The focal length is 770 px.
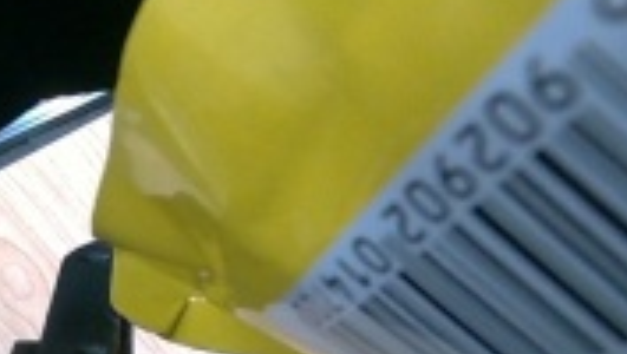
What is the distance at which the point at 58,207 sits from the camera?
1.166 feet

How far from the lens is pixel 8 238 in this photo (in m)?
0.34

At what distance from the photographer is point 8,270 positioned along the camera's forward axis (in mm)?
327

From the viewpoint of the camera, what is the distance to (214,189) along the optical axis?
0.07 m

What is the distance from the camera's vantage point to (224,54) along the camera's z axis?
69mm

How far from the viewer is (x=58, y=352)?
0.251ft

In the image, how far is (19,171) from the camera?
0.38 metres

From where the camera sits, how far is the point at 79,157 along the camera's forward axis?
0.38m
